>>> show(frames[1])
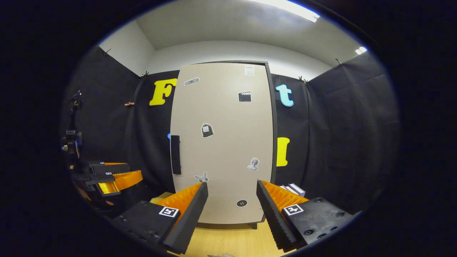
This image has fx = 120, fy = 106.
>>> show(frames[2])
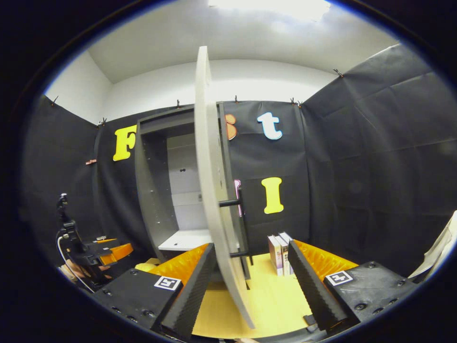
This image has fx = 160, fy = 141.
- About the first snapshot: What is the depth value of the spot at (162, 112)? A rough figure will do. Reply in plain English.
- From where the picture was taken, the spot at (162, 112) is about 84 centimetres away.
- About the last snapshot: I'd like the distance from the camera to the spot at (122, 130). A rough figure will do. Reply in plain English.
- The spot at (122, 130) sits 103 centimetres from the camera.
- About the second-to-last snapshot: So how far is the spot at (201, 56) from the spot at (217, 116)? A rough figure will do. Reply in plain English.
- The 3D distance between the spot at (201, 56) and the spot at (217, 116) comes to 121 centimetres.
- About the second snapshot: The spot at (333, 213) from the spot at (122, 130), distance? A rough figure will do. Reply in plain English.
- The vector from the spot at (333, 213) to the spot at (122, 130) has a length of 176 centimetres.
